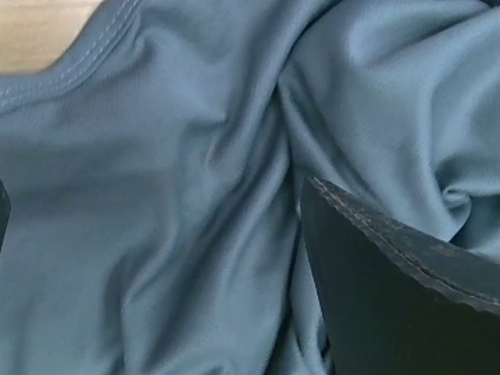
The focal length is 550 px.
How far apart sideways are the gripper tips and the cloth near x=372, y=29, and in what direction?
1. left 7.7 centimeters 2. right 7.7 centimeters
2.

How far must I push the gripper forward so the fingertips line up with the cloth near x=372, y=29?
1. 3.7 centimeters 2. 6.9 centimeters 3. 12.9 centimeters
2.

